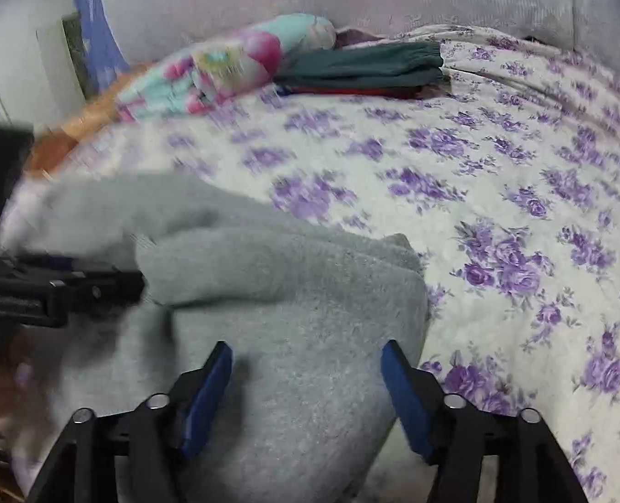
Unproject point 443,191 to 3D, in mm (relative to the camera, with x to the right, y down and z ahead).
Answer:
(106, -49, 203)

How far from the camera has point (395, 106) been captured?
13.42 inches

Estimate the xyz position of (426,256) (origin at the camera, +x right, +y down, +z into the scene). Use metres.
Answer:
(0.072, 0.002, 0.164)

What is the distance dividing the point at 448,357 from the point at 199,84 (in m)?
0.512

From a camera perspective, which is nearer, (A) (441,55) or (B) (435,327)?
(B) (435,327)

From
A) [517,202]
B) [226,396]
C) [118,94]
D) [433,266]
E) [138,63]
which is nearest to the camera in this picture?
[226,396]

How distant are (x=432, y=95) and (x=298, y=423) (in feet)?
1.502

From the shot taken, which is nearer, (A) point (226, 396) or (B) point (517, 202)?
(A) point (226, 396)

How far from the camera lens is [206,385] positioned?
8.1 centimetres

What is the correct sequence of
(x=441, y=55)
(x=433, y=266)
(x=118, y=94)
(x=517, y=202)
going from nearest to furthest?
(x=433, y=266), (x=517, y=202), (x=441, y=55), (x=118, y=94)

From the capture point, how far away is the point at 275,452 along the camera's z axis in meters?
0.090

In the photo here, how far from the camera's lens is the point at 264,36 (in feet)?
1.439

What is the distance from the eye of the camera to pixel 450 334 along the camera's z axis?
13.0 cm

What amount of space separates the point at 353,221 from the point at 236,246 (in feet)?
0.298

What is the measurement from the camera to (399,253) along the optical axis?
0.490 feet

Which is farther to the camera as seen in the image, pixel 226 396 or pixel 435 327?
pixel 435 327

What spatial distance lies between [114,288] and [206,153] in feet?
0.766

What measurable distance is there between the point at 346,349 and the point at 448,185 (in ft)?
0.543

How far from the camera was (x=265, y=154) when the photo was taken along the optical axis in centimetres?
29.0

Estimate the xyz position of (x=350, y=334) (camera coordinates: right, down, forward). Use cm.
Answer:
(1.8, 3.7, 12.3)

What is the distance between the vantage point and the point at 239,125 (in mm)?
365

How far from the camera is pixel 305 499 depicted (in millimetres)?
78

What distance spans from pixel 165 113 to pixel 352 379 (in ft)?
1.969
